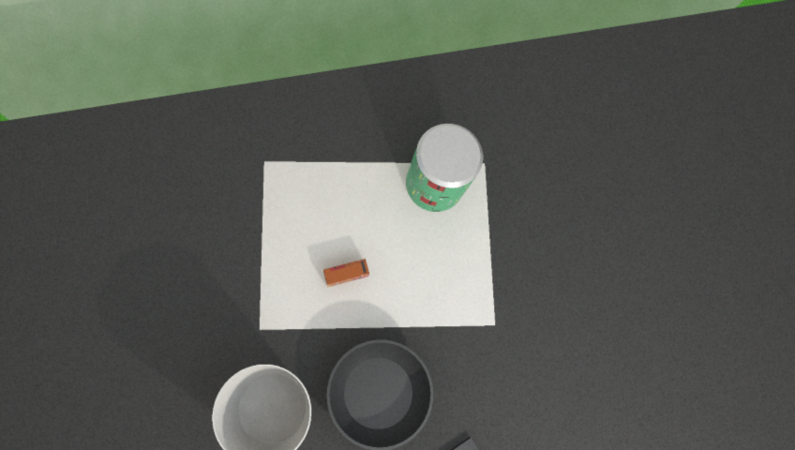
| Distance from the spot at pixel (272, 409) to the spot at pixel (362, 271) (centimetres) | 18.3 centimetres |
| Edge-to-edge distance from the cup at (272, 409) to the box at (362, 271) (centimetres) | 10.8 centimetres |
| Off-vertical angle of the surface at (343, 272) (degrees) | 90 degrees |
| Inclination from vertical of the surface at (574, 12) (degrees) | 0 degrees |
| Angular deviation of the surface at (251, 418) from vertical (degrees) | 90 degrees |
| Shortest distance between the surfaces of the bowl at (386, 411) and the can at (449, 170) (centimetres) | 16.8 centimetres |
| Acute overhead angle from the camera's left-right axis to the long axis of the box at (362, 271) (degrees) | 16 degrees |
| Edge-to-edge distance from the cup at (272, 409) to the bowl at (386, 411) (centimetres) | 1.9 centimetres |
